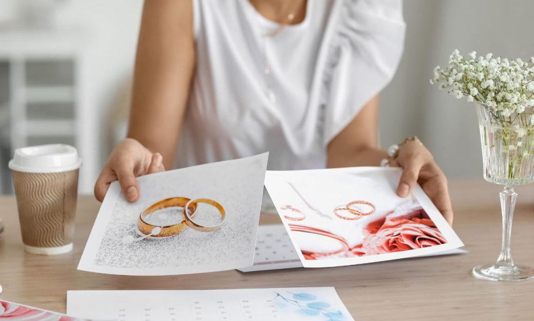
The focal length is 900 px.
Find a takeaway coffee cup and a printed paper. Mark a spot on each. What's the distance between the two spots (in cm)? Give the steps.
Takeaway coffee cup: at (46, 196), depth ≈ 111.3 cm
Printed paper: at (356, 216), depth ≈ 109.3 cm
Gap in the image plane ≈ 38.1 cm
Depth gap = 111.3 - 109.3 = 2.0 cm
Straight-line distance = √(gap in the image plane² + depth gap²) = √(38.1² + 2.0²) = 38.2 cm
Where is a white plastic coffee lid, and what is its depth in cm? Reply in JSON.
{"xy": [46, 158], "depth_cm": 109.7}
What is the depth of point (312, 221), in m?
1.064
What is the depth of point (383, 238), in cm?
107.1
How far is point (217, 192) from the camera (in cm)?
109.2
